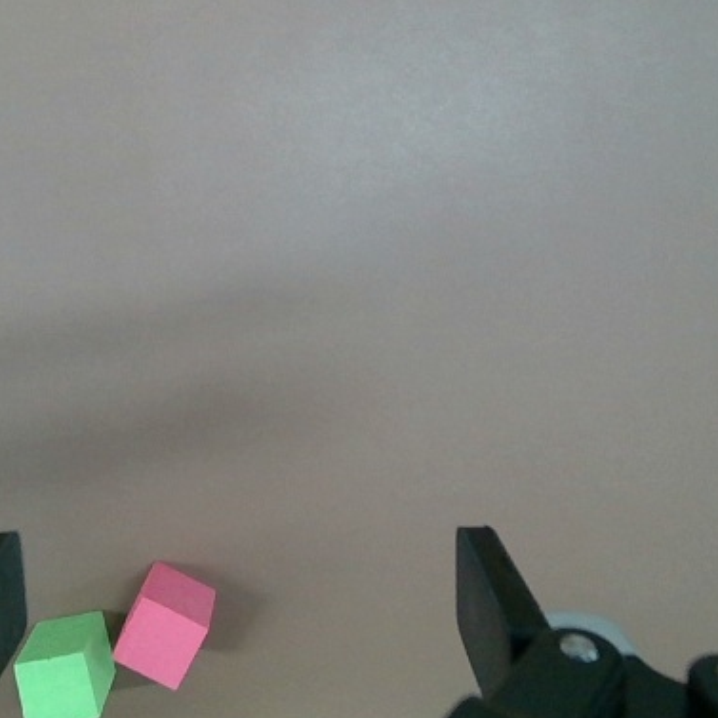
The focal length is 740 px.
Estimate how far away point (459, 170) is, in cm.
59.7
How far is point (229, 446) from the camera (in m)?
0.624
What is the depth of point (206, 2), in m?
0.588
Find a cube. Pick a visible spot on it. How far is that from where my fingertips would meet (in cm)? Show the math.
Where the fingertips would meet: at (241, 538), depth ≈ 16.4 cm
Cube: at (164, 629), depth ≈ 58.2 cm
Forward = object depth − fingertip depth = 58.2 − 16.4 = 41.8 cm
Right of the fingertips ≈ -8.9 cm
Down from the fingertips ≈ 22.6 cm
Distance = √(forward² + right² + down²) = √(41.8² + (-8.9)² + 22.6²) = 48.3 cm
